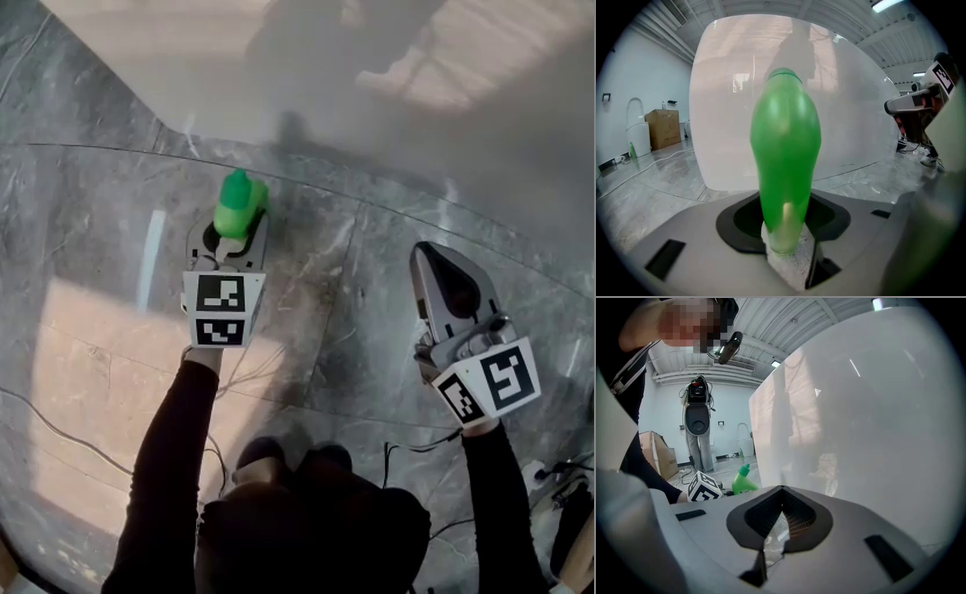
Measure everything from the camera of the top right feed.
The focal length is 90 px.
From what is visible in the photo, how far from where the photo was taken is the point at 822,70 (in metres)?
0.187

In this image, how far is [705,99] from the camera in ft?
0.550

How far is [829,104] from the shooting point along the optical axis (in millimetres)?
219

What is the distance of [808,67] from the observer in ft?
0.593

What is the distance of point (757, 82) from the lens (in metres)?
0.177

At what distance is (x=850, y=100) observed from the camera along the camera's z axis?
8.86 inches
